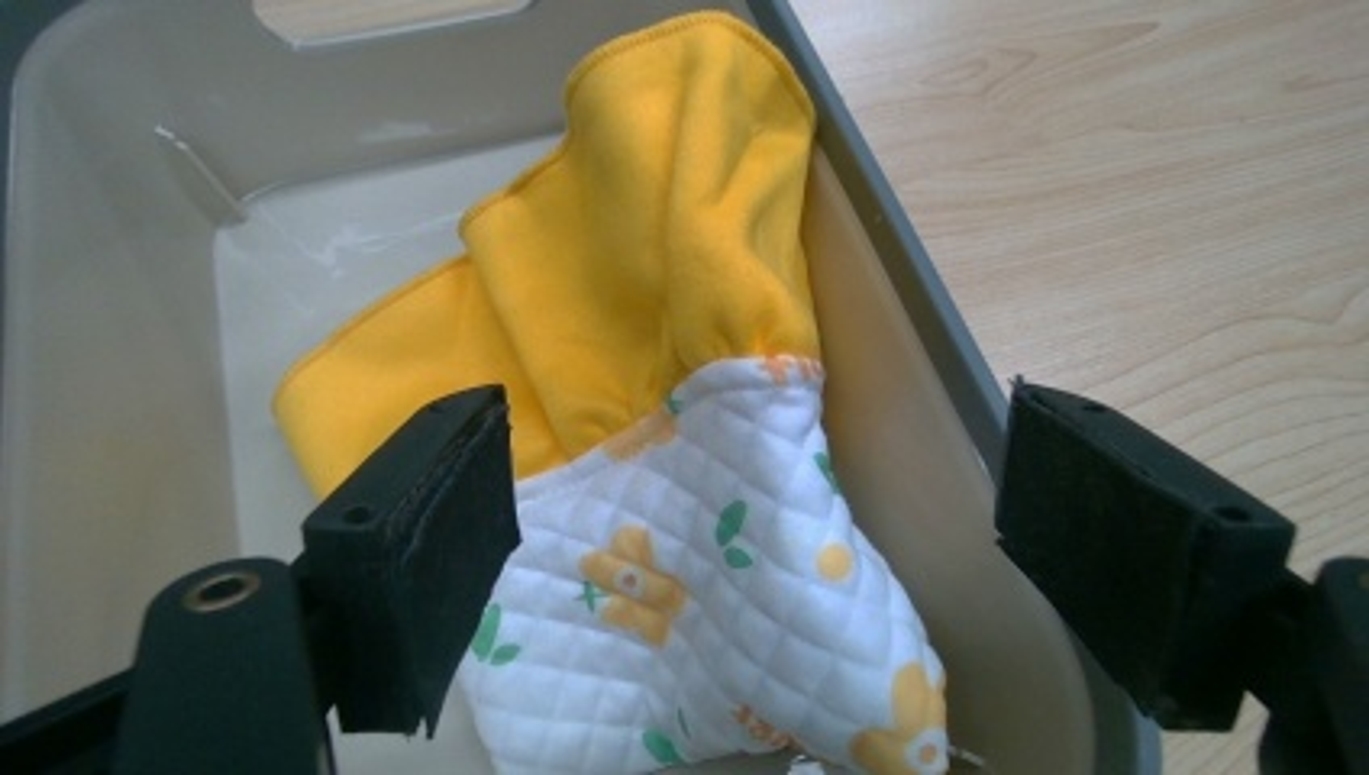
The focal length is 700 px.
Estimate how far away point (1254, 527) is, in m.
0.064
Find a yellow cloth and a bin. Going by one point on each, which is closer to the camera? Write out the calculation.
Yellow cloth: pixel (631, 276), depth ≈ 15.9 cm
Bin: pixel (243, 169), depth ≈ 23.5 cm
Comparison: 15.9 < 23.5
Answer: yellow cloth
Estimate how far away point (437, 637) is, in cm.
7.4
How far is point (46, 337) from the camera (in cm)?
15.3
